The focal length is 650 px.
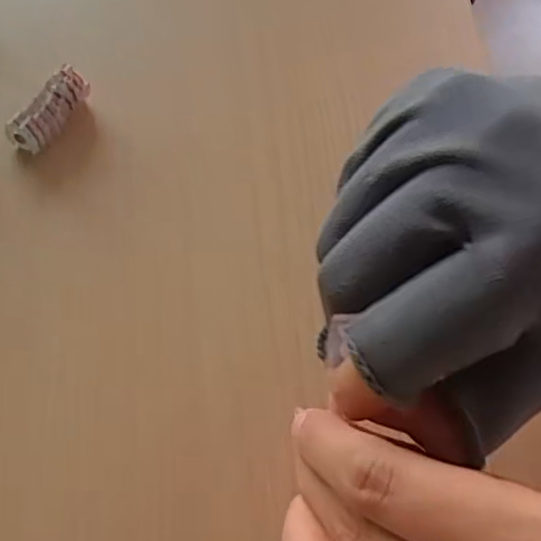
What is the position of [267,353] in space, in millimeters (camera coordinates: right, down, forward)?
(-1, 27, 217)

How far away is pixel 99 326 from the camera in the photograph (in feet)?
0.709

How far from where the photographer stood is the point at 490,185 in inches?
5.65

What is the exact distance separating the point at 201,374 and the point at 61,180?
0.307 ft

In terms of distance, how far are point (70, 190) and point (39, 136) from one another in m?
0.024

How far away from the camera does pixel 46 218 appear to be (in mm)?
234

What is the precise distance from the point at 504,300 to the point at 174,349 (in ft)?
0.370

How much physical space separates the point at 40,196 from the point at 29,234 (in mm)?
17

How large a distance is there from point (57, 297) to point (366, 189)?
0.374 feet

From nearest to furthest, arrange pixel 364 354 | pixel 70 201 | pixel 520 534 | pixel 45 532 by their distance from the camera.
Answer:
pixel 520 534, pixel 364 354, pixel 45 532, pixel 70 201

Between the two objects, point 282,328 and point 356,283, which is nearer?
point 356,283

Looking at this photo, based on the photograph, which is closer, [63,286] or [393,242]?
[393,242]

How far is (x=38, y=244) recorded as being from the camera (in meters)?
0.227

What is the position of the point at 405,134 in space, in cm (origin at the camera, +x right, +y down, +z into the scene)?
(3.3, -3.3, 16.4)

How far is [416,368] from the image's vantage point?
144 mm

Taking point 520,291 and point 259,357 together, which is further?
point 259,357

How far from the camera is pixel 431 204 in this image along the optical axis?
5.84 inches

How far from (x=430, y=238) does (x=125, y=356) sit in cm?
11.1

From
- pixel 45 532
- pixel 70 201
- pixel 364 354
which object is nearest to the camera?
pixel 364 354

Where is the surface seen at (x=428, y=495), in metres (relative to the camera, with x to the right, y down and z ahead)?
(0.032, 0.045, 0.133)

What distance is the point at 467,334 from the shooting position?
14.2 cm

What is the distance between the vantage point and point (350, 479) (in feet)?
0.467

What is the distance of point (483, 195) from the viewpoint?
0.470 ft
